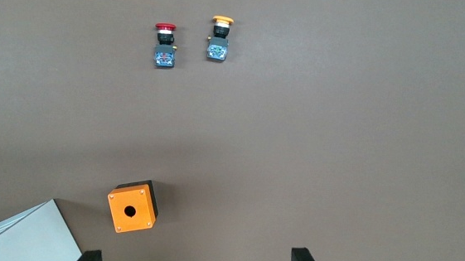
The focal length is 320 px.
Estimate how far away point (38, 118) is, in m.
0.64
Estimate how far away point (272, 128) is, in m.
0.64
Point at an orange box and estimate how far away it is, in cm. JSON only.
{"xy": [132, 200], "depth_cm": 60.4}
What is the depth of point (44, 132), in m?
0.65
